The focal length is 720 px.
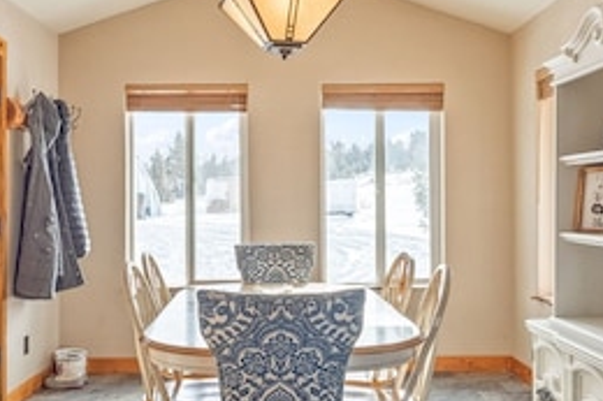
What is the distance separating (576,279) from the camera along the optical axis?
10.9 feet

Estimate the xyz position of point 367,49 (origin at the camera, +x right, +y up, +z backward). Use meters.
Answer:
(0.46, 1.07, -5.13)

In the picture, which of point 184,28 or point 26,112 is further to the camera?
point 184,28

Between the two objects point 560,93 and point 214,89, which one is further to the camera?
point 214,89

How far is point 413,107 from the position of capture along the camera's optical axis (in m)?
5.14

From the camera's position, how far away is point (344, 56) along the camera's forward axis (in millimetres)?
5126

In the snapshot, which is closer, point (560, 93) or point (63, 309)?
point (560, 93)

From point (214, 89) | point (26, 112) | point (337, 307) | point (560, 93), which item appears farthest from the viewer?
point (214, 89)

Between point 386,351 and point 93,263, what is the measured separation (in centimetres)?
324

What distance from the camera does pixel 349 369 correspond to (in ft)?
7.39

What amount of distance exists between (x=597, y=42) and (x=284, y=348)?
72.5 inches

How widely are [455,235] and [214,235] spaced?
1717 mm

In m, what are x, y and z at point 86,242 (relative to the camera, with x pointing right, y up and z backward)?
(-1.39, -0.27, -4.60)

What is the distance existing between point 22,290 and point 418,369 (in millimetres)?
2589

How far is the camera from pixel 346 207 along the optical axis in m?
5.16

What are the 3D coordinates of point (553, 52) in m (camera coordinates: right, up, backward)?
(1.53, 0.91, -4.45)

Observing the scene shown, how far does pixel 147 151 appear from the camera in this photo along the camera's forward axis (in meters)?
5.16

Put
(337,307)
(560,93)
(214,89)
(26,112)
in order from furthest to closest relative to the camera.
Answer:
(214,89)
(26,112)
(560,93)
(337,307)

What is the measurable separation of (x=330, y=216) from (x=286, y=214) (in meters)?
0.32

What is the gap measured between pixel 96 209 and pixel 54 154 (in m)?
0.71

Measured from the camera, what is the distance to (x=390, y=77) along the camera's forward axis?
5136 millimetres

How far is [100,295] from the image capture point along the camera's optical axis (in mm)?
5083

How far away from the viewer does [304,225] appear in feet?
16.8
